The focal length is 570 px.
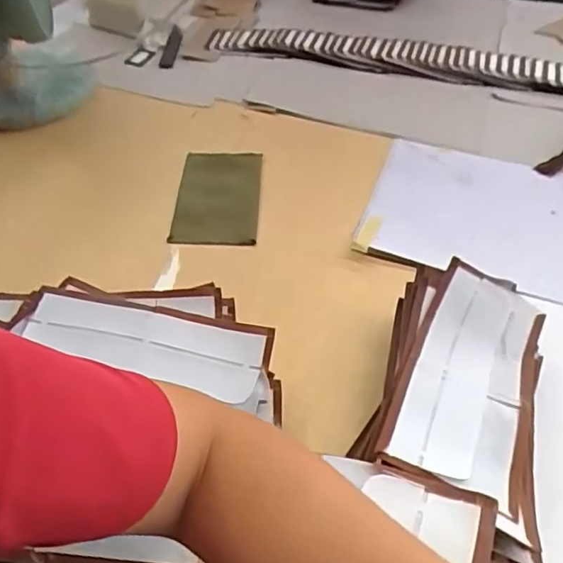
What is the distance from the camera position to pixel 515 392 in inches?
19.38

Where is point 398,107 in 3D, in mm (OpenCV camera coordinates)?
(202, -302, 983)

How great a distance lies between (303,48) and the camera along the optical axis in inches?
39.74

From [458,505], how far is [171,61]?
2.848 feet

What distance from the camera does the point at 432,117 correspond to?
0.955 meters

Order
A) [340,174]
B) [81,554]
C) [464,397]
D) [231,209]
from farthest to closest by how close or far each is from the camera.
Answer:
[340,174]
[231,209]
[464,397]
[81,554]

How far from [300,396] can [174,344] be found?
0.449 feet

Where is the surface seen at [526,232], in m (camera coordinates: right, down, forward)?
(0.319, -0.064, 0.738)

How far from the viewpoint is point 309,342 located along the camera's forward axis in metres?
0.602

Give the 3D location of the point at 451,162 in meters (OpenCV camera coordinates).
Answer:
(0.238, -0.166, 0.795)

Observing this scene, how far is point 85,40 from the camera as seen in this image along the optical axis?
101.6cm

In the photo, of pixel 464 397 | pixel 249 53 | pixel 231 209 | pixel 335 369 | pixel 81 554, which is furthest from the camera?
pixel 249 53

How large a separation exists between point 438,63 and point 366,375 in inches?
24.35

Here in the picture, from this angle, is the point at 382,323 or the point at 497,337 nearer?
the point at 497,337

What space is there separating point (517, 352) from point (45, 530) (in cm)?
42.2

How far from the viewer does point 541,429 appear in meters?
0.518

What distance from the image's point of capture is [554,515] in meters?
0.467

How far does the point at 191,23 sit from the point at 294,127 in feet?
1.495

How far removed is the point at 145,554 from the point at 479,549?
0.832 ft

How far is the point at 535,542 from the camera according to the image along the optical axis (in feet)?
1.317

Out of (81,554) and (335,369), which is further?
(335,369)

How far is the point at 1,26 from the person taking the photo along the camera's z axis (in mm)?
772

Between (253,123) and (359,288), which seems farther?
(253,123)
